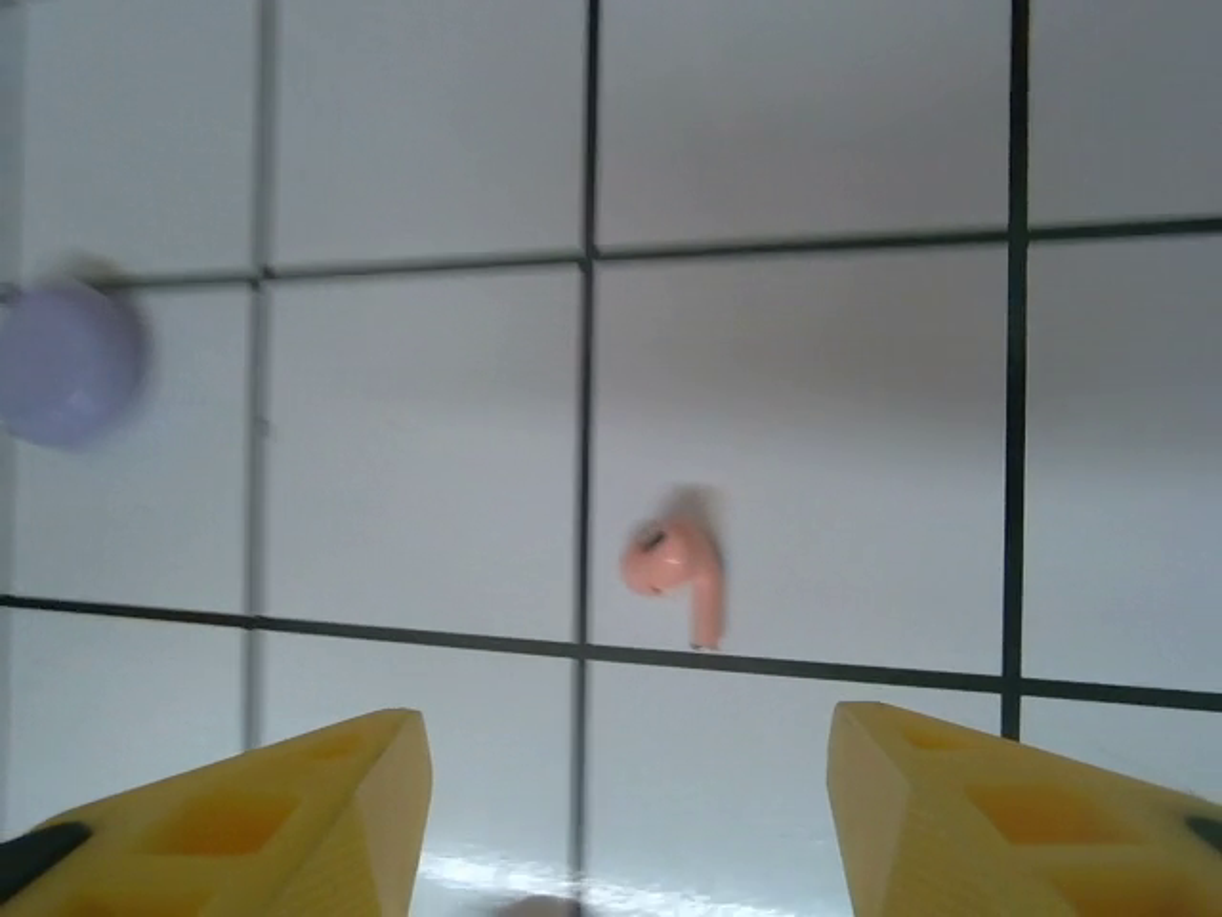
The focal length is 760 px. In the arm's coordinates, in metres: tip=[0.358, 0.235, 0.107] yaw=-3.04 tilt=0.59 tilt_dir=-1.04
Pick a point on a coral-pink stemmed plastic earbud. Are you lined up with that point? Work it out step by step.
Coral-pink stemmed plastic earbud: pixel (676, 554)
Going straight down, the gripper lands at: (726, 633)
Error right in the picture ~ -0.009 m
Error up in the picture ~ 0.020 m
Picture right, in the arm's axes = (cos(yaw), sin(yaw)) = (cos(-3.04), sin(-3.04)) = (-0.995, -0.101)
Picture up, in the arm's axes = (-sin(yaw), cos(yaw)) = (0.101, -0.995)
Move = error right * picture right + error up * picture up = -0.009 * (-0.995, -0.101) + 0.020 * (0.101, -0.995) = (0.011, -0.019) m
Goal = tip + move = (0.358, 0.235) + (0.011, -0.019) = (0.369, 0.216) m
Distance to move = sqrt(0.011**2 + (-0.019)**2) = 0.022 m
Lined up (within 0.02 m)? 0.022 >= 0.02, so no
